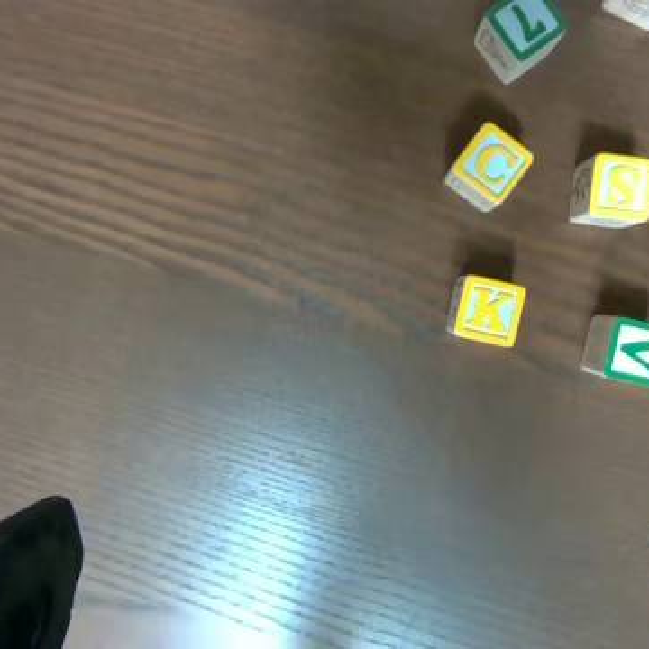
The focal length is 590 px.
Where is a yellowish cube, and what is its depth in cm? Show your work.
Location: (493, 164)
Edges: (466, 151), (515, 187)
Size in the image = √((515 − 466)² + (187 − 151)²) = 61 px
Real size ≈ 3.0 cm
Distance = focal length × real size ÷ size in the image = 590 × 3.0 ÷ 61 = 29.0 cm
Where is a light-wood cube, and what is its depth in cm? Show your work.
Location: (613, 186)
Edges: (608, 225), (616, 156)
Size in the image = √((616 − 608)² + (225 − 156)²) = 69 px
Real size ≈ 3.4 cm
Distance = focal length × real size ÷ size in the image = 590 × 3.4 ÷ 69 = 29.1 cm
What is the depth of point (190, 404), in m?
0.319
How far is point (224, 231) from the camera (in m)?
0.315
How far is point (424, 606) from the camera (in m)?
0.324
